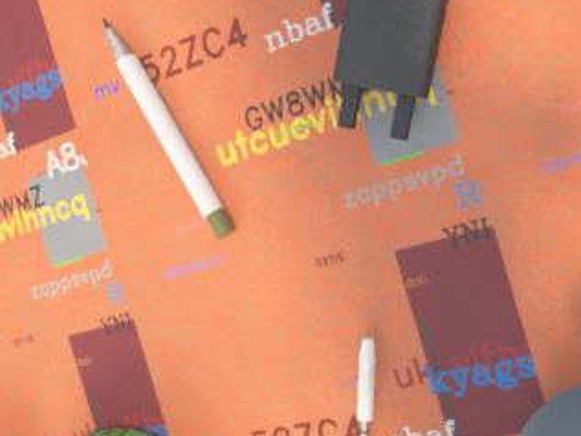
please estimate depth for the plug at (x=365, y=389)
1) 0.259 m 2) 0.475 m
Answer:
1) 0.259 m
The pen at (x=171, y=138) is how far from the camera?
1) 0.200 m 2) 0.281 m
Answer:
2) 0.281 m
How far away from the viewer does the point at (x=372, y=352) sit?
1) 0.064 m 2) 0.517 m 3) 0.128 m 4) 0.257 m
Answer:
4) 0.257 m
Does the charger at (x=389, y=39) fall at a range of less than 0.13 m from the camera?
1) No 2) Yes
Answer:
1) No
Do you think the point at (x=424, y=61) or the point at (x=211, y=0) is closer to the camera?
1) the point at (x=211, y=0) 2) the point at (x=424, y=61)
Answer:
2) the point at (x=424, y=61)
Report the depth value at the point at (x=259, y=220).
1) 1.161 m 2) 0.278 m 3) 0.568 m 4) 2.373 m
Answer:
2) 0.278 m
